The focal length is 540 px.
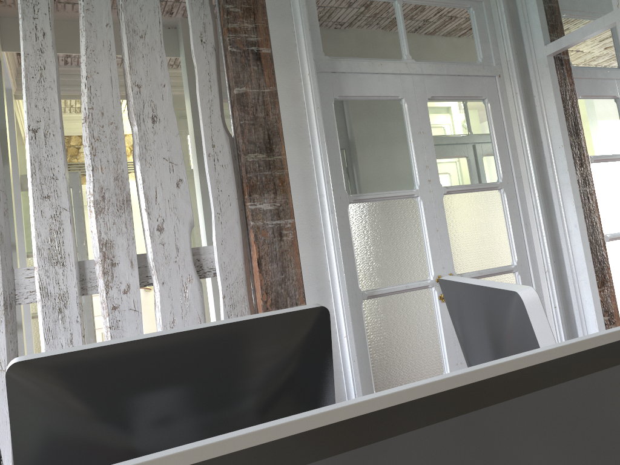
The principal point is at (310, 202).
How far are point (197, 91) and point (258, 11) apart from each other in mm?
426

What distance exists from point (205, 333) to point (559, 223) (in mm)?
2327

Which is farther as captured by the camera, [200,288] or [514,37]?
[514,37]

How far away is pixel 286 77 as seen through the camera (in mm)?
2197

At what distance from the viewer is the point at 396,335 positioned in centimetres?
230

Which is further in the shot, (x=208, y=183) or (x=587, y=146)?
(x=587, y=146)

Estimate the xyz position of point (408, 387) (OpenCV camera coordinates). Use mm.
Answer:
(54, 102, 296)

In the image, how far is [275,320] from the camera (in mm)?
867

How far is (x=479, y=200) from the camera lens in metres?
2.60

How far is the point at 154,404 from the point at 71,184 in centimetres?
361

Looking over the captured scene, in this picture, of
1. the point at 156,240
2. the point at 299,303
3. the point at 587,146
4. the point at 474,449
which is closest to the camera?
the point at 474,449

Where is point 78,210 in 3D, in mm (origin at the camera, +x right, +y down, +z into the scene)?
(-1726, 59, 3995)

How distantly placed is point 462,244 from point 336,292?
74cm

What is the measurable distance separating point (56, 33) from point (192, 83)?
0.88 metres

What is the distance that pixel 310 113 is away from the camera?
2.21 meters

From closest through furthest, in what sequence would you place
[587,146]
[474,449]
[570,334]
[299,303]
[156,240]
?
[474,449] < [156,240] < [299,303] < [570,334] < [587,146]

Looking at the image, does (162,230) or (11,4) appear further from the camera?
(11,4)

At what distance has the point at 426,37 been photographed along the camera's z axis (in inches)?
103

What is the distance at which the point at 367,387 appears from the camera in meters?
2.19

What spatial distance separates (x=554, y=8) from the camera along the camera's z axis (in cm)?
268

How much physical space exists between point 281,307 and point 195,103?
1.95 meters

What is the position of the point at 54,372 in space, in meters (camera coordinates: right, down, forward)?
(-0.35, 0.23, 0.73)

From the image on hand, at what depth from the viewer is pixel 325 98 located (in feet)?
7.58
